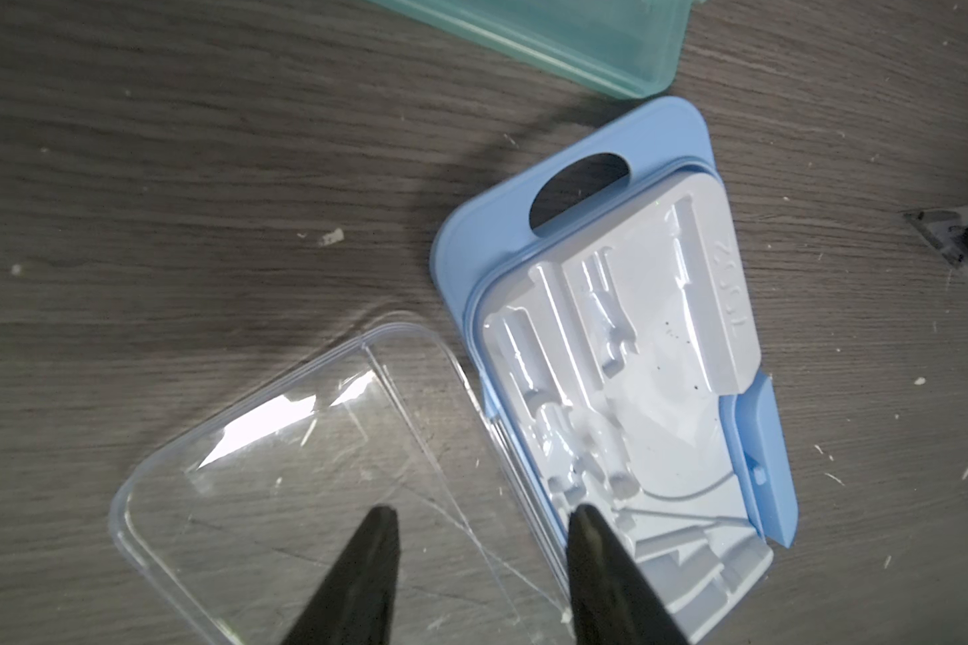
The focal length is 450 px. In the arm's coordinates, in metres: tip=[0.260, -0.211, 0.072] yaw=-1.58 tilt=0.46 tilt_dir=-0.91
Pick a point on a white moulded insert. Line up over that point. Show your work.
White moulded insert: at (641, 366)
Spot straight below the gripper: (406, 413)
Gap right in the picture: about 0.077 m
Gap up in the picture: about 0.013 m
Picture right, in the arm's axes = (cos(yaw), sin(yaw)) = (cos(-1.58), sin(-1.58)) = (-0.009, -1.000)
Picture up, in the arm's axes = (-sin(yaw), cos(yaw)) = (1.000, -0.009)
Move = gap right * picture right + gap up * picture up = 0.077 * (-0.009, -1.000) + 0.013 * (1.000, -0.009) = (0.012, -0.077) m
Target = tip + move = (0.260, -0.211) + (0.012, -0.077) = (0.272, -0.288) m
Distance to move = sqrt(0.012^2 + (-0.077)^2) = 0.078 m
Lined up already (within 0.02 m)? 0.078 >= 0.02, so no
